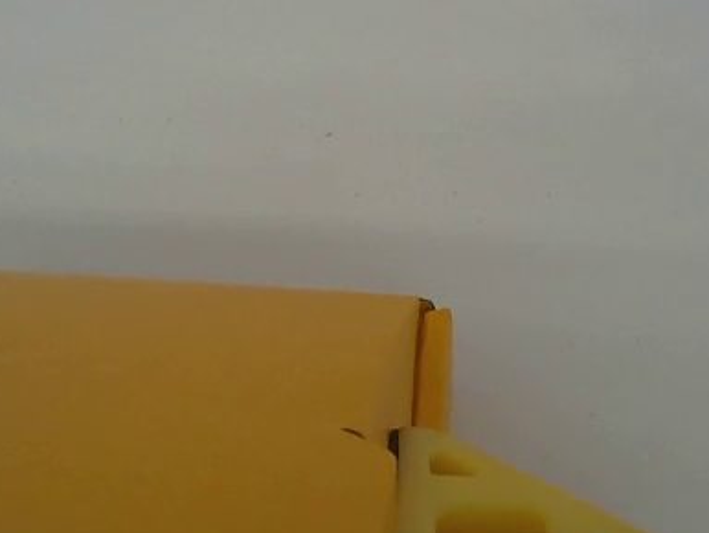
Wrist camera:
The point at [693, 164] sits 23 cm from the camera.
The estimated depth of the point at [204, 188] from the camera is 24 cm.
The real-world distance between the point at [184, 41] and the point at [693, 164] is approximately 20 cm.
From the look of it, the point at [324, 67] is 27 cm from the camera.
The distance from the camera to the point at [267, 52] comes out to 28 cm.
